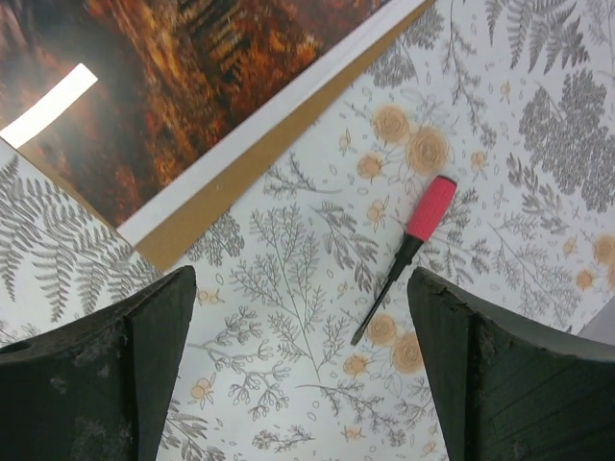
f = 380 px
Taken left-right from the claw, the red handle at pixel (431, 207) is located 11 cm to the right.
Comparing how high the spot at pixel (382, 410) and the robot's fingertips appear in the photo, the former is lower.
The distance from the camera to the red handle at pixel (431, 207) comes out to 31 cm.
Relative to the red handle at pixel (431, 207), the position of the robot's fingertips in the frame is lower.
